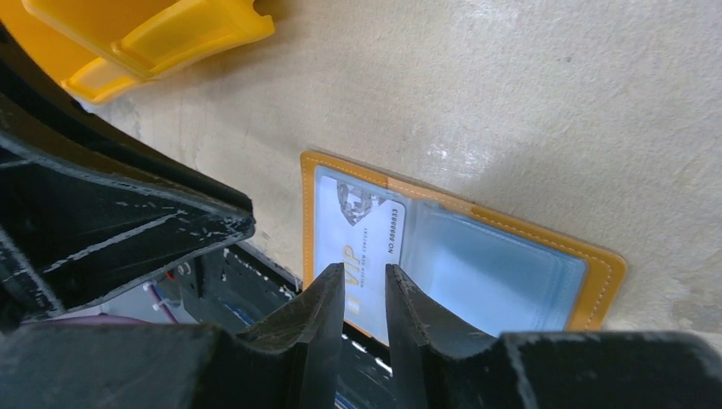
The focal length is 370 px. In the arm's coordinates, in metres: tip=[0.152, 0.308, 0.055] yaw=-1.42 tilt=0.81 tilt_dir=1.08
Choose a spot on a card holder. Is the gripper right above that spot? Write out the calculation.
Card holder: pixel (518, 277)
Going straight down, the gripper lands at: (415, 242)
Offset right in the image ≈ 0.048 m
Offset up in the image ≈ 0.000 m
Image right, in the arm's axes = (cos(yaw), sin(yaw)) = (cos(-1.42), sin(-1.42)) = (0.150, -0.989)
Image up, in the arm's axes = (-sin(yaw), cos(yaw)) = (0.989, 0.150)
Move = offset right * image right + offset up * image up = 0.048 * (0.150, -0.989) + 0.000 * (0.989, 0.150) = (0.007, -0.047) m
New position = tip + move = (0.152, 0.308) + (0.007, -0.047) = (0.159, 0.261) m
Length of the move = sqrt(0.007^2 + (-0.047)^2) = 0.048 m
Lined up (within 0.02 m)? 0.048 >= 0.02, so no
